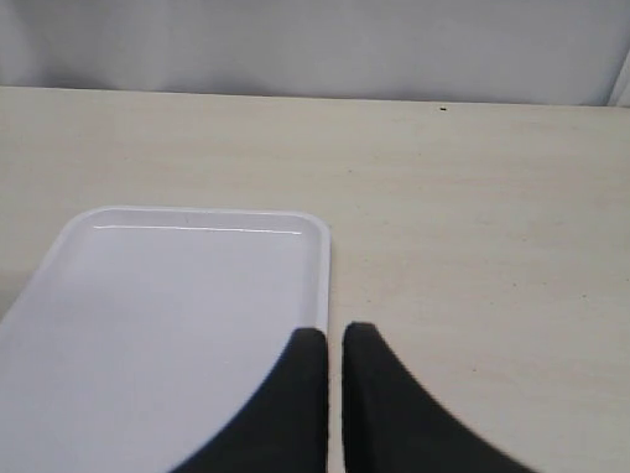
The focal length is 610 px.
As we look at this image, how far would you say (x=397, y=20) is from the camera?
2.003 ft

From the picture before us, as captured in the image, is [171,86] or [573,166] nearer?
[573,166]

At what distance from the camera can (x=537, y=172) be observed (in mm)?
548

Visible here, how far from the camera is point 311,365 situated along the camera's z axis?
3.82 inches

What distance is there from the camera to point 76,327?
39.2cm

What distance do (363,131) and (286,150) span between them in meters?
0.09

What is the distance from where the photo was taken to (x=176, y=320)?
39.8 centimetres

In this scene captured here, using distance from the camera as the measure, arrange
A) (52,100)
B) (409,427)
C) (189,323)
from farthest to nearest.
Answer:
(52,100), (189,323), (409,427)

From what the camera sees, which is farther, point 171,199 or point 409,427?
point 171,199

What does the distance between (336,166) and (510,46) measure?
230 mm

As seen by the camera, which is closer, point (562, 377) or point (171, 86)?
point (562, 377)

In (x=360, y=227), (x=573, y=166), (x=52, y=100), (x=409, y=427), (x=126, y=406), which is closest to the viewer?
(x=409, y=427)

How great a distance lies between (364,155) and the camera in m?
0.57

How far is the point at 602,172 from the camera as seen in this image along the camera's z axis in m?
0.55

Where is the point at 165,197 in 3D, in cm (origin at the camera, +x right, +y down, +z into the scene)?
(-12.4, -3.2, 50.6)

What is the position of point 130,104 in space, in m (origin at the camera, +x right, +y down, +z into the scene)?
(-0.197, -0.141, 0.650)

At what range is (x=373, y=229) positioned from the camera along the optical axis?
47.3 cm

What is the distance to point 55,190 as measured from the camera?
0.51 meters

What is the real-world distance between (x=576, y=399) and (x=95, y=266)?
1.067 feet

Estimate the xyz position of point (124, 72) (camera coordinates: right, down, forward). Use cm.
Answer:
(-21.1, -18.1, 67.3)

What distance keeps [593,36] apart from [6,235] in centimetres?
56.2

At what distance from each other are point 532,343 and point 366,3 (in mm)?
379
